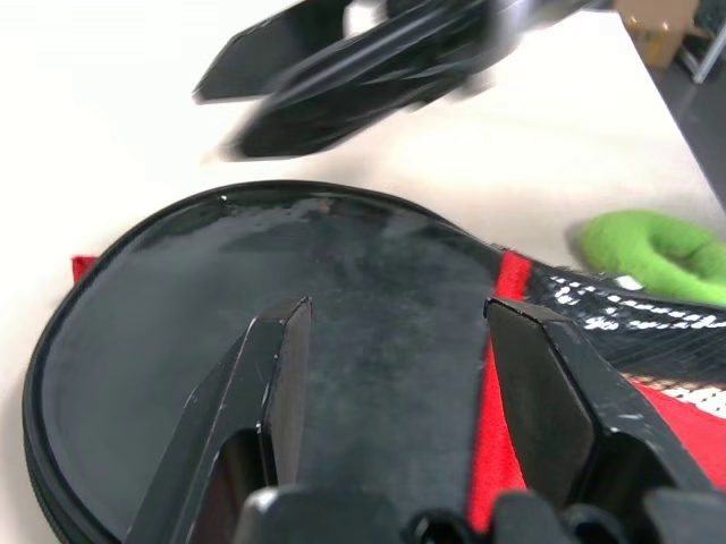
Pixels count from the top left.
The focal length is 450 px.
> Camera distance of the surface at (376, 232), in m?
Around 0.206 meters.
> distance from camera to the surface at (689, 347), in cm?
The surface at (689, 347) sits about 16.8 centimeters away.
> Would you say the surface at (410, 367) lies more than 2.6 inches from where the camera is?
Yes
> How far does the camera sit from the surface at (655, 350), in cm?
The surface at (655, 350) sits about 16.9 centimeters away.
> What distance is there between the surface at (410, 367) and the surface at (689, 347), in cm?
Roughly 10.8 centimeters in a straight line.
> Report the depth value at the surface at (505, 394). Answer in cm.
9.4 centimeters or so.
